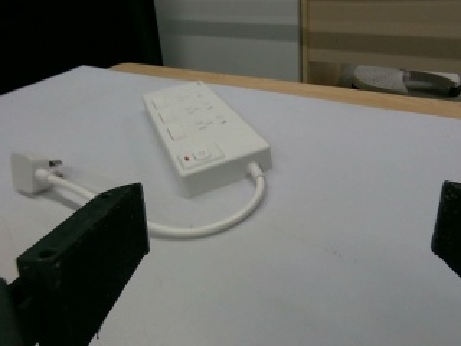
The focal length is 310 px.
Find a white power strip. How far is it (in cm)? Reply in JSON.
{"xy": [212, 144], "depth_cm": 29.6}
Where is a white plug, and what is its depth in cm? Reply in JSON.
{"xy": [32, 166], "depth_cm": 28.1}
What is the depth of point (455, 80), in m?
1.727
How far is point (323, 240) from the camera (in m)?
0.224
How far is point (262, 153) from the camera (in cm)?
28.8
